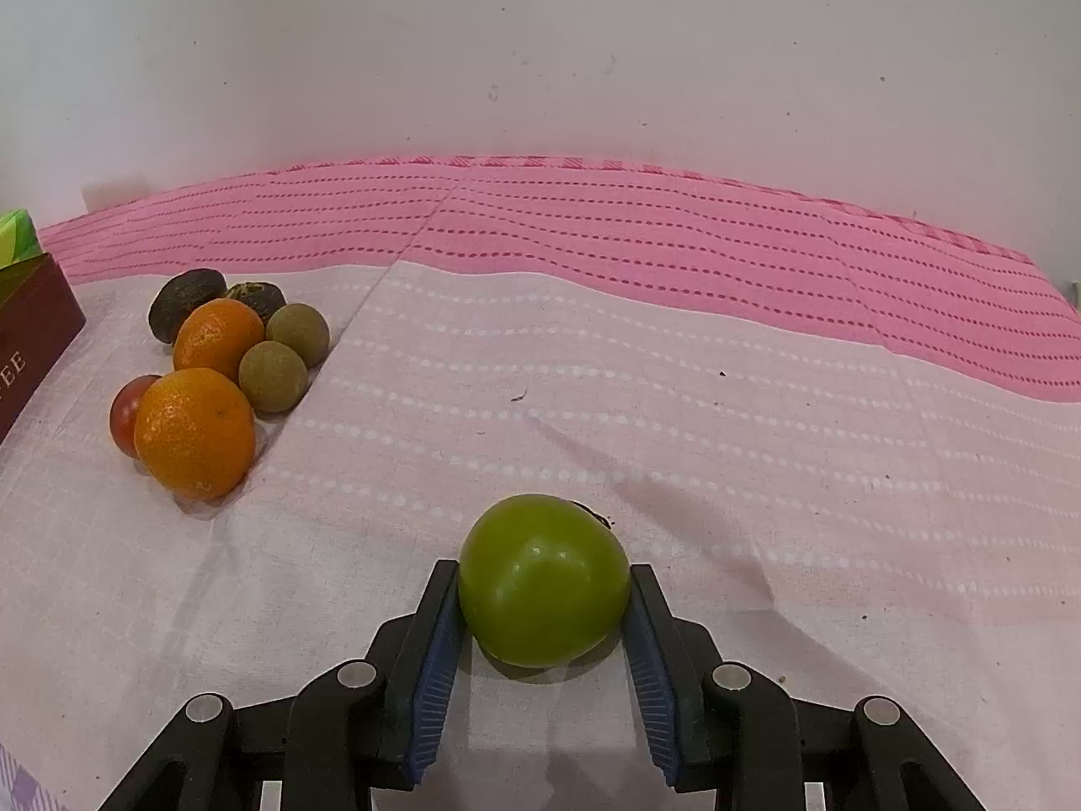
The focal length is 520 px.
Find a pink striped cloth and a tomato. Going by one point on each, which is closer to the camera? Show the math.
Pink striped cloth: at (867, 452), depth ≈ 15.9 cm
Tomato: at (545, 581), depth ≈ 10.1 cm
Compare the depths: 10.1 < 15.9
Closer to the camera: tomato
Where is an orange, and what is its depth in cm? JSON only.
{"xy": [194, 422], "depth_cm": 12.7}
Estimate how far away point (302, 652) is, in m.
0.115
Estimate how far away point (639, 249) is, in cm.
23.9
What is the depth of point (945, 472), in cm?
15.3
